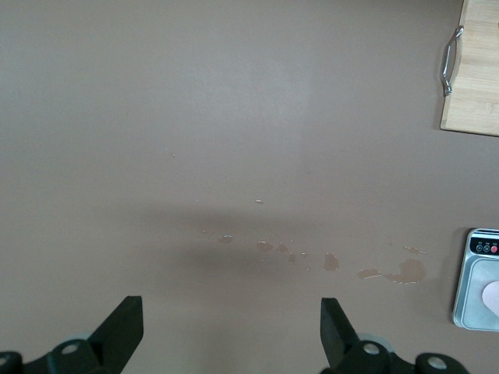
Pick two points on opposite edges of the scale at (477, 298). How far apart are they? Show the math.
Physical span ≈ 19.3 cm
Opposite edges: (476, 229), (476, 329)
Apparent span = 329 - 229 = 100 px
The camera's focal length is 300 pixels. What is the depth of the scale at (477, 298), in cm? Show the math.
Depth = focal length · physical span / apparent span = 300 · 19.3 / 100 = 57.9 cm
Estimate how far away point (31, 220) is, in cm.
56.2
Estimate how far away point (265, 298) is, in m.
0.596
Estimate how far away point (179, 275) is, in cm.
58.5
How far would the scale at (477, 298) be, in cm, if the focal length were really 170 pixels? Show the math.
Depth = focal length · physical span / apparent span = 170 · 19.3 / 100 = 32.8 cm
